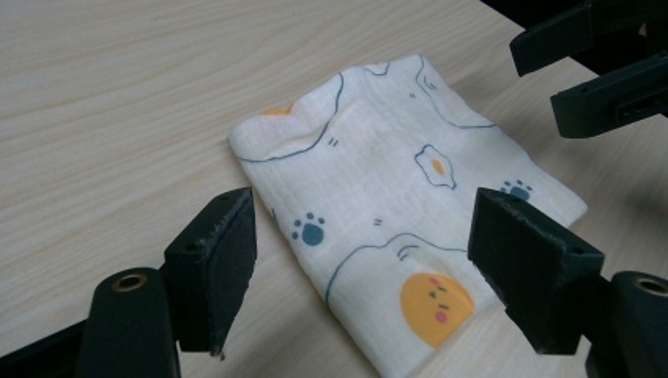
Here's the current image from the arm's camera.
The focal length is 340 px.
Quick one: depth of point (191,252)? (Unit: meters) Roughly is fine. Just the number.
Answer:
0.07
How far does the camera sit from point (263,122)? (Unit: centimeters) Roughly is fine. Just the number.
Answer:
18
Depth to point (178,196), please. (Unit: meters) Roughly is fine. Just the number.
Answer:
0.17
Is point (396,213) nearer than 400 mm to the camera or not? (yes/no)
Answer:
yes
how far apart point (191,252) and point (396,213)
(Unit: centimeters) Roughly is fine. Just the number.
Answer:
12
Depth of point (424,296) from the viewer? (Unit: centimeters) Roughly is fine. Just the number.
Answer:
15
